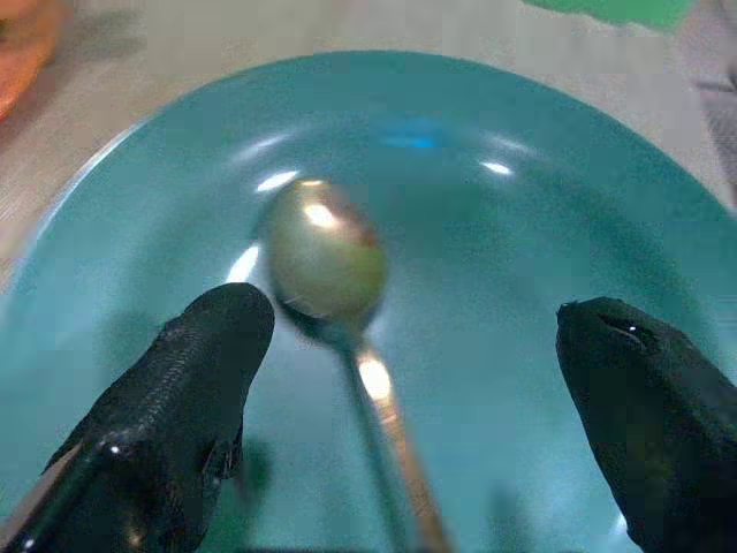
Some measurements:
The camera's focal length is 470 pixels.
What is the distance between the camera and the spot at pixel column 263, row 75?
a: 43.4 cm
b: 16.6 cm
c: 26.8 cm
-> b: 16.6 cm
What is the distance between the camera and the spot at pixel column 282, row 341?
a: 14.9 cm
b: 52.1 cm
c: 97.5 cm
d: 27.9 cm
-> a: 14.9 cm
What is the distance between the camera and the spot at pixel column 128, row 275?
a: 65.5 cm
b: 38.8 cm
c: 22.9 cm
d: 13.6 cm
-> d: 13.6 cm
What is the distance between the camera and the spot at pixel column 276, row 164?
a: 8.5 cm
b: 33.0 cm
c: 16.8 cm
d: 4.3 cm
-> c: 16.8 cm
